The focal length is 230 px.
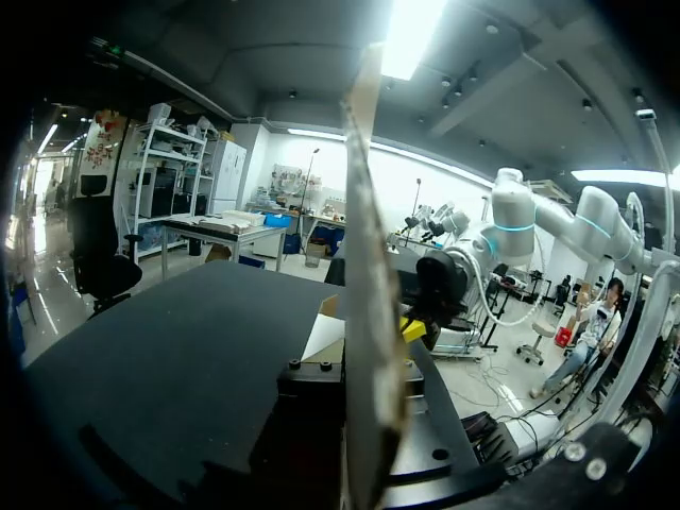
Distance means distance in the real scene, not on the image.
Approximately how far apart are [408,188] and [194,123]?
424.3cm

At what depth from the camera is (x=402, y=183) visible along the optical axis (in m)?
4.400

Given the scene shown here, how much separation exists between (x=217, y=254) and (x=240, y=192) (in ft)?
8.839

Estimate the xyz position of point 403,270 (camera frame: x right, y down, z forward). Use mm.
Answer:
(291, 42, 1208)

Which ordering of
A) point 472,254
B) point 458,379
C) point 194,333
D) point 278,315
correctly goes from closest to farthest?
point 194,333, point 472,254, point 278,315, point 458,379

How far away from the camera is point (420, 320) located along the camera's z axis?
377 millimetres

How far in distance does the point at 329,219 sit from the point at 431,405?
403.5 cm

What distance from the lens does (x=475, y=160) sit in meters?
3.907

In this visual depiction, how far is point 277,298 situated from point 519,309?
4638mm

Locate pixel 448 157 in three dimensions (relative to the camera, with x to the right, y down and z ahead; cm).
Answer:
(204.0, -217.4, 394.3)

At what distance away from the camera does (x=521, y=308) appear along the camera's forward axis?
3534 millimetres

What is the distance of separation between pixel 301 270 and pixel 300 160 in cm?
259.2

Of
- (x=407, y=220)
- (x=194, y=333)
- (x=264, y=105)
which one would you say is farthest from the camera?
(x=264, y=105)

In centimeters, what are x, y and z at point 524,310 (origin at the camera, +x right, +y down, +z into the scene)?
(350.6, 96.8, 342.8)

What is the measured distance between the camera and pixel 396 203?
14.660ft

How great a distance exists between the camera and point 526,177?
3.745m

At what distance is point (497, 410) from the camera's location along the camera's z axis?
1053 mm

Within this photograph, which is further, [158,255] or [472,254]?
[158,255]

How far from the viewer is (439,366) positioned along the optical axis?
1579 millimetres

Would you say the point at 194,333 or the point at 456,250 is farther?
the point at 456,250

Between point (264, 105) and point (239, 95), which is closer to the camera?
point (239, 95)

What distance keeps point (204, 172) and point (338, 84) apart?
2714 mm

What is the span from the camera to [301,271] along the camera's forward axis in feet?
10.593
